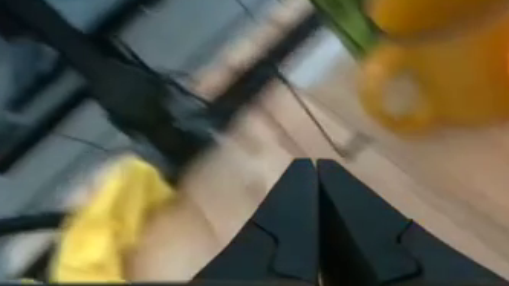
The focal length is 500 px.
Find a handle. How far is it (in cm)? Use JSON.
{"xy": [385, 65], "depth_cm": 31.1}
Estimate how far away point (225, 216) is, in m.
0.636
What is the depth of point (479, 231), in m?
0.448
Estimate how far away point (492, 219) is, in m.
0.292
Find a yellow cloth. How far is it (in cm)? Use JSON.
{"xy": [103, 227], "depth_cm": 68.0}
